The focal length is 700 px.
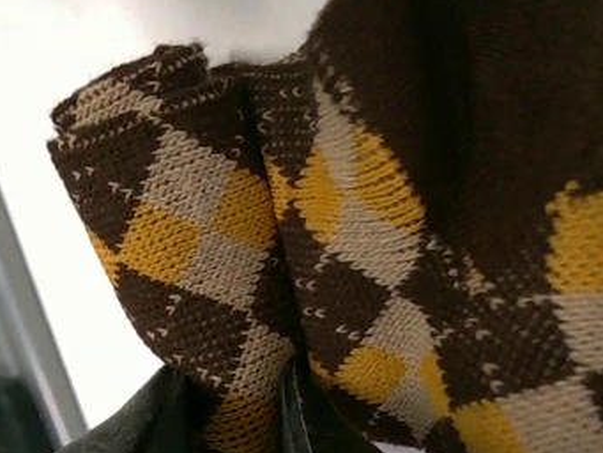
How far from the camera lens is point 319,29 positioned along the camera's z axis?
10.3cm

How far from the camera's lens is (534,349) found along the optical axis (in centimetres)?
9.3

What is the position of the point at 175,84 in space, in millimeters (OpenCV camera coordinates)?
(-20, -23, 114)

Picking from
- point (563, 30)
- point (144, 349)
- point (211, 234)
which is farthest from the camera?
point (144, 349)

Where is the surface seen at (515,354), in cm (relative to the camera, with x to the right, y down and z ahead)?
(2.9, 1.7, 9.5)

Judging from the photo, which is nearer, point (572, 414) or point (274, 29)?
point (572, 414)

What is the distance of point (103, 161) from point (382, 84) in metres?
0.047

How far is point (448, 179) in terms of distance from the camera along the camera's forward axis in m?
0.102

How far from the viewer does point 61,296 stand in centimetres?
21.7

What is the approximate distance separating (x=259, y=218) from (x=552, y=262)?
0.161ft

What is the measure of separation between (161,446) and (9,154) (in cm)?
14.2

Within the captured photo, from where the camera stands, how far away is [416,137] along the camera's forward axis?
3.94 inches

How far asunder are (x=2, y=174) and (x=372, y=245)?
153 mm

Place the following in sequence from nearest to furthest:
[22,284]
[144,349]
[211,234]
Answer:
[211,234]
[144,349]
[22,284]

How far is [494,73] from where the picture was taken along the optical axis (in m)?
0.096

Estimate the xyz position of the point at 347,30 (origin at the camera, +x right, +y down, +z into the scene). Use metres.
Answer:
(0.006, -0.027, 0.099)

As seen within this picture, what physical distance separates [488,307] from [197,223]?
48mm

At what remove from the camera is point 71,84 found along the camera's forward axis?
0.589 ft

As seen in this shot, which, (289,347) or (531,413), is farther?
(289,347)

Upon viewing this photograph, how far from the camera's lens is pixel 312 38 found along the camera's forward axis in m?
0.104

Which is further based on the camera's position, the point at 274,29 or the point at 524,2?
the point at 274,29

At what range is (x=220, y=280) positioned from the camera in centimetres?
11.8

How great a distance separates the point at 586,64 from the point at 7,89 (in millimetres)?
165
